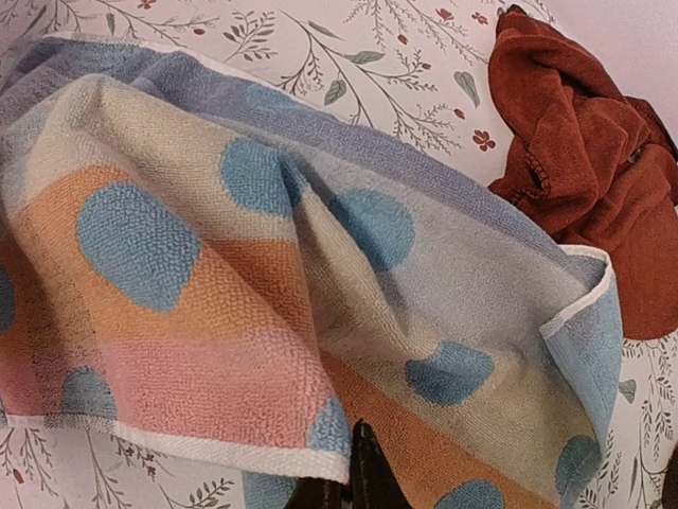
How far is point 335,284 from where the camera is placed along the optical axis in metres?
0.14

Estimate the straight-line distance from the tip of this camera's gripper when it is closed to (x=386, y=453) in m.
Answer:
0.07

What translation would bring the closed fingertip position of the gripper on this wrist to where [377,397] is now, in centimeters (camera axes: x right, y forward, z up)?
(1.5, 6.1, -1.3)

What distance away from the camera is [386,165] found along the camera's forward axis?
5.91 inches

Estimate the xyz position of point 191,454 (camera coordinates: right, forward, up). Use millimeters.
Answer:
(-43, 87, -58)

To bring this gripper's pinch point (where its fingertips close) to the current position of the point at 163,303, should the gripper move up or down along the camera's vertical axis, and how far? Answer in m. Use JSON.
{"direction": "up", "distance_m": 0.038}

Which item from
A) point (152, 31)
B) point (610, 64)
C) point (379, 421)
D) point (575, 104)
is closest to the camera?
point (379, 421)

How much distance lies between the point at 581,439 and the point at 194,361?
22.9 centimetres

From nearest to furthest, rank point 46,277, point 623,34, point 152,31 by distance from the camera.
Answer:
1. point 46,277
2. point 152,31
3. point 623,34

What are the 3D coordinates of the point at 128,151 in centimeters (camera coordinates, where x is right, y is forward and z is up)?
(-8.4, 12.3, 4.0)

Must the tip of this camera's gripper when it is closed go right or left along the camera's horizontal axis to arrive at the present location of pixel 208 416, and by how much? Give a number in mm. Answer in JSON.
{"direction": "left", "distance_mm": 38}

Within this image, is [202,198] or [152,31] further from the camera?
[152,31]

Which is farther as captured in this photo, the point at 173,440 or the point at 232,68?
the point at 232,68

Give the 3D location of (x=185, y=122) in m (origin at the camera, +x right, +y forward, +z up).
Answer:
(-0.061, 0.127, 0.051)

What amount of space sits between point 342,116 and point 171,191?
11.0 cm

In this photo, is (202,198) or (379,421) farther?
(379,421)

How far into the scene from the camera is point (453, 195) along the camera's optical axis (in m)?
0.15

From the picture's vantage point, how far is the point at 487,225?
15.5cm

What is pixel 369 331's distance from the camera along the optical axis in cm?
15.2

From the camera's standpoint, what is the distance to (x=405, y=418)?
0.15 m

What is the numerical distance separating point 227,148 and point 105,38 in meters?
0.16

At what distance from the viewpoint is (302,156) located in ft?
0.51

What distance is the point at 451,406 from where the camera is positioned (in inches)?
6.27

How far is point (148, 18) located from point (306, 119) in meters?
0.15

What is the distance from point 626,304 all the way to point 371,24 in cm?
27.3

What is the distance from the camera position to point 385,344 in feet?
0.51

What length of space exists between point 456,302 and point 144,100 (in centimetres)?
16.6
